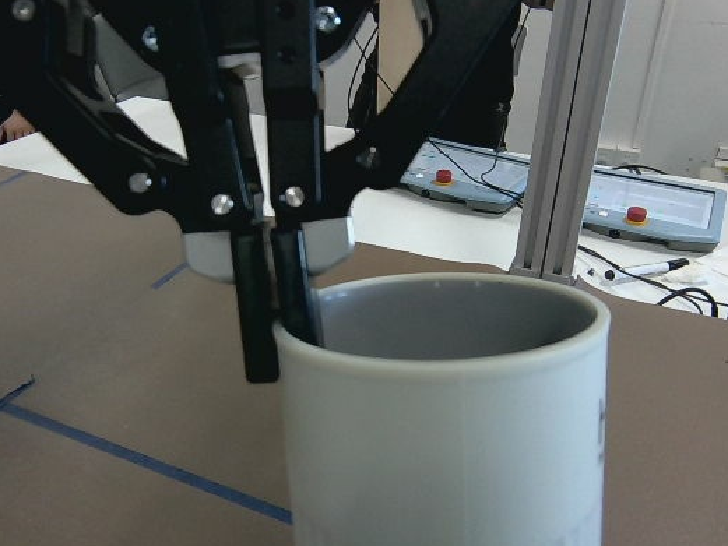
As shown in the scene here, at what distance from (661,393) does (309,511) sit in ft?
1.656

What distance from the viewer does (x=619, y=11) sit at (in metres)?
0.555

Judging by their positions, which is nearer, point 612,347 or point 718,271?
point 612,347

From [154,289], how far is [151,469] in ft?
0.872

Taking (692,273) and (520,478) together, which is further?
(692,273)

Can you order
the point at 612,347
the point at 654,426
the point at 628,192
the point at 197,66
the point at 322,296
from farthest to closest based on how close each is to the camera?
the point at 628,192 > the point at 612,347 > the point at 654,426 > the point at 322,296 > the point at 197,66

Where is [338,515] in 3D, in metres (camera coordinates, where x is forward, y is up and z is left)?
(0.163, -0.060, 0.006)

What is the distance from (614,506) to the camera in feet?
1.577

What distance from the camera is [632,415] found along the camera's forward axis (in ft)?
1.844

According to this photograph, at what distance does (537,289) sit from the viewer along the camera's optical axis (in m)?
0.193

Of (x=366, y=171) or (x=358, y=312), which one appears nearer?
(x=366, y=171)

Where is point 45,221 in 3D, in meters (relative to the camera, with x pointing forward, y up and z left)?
(0.861, 0.070, 0.428)

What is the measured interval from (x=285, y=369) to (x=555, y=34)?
1.715ft

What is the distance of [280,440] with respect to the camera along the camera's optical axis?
0.531 meters

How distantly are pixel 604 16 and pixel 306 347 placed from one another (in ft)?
1.714

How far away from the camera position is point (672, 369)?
2.020 feet

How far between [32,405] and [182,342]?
5.55 inches

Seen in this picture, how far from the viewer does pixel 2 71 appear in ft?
0.501

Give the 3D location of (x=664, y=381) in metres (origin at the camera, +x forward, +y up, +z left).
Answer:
(0.600, -0.100, -0.275)

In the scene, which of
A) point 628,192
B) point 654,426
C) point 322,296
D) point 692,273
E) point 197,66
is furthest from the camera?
point 628,192

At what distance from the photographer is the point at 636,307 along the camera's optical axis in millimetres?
700

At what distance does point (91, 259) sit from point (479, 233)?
594 mm

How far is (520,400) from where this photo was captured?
136mm
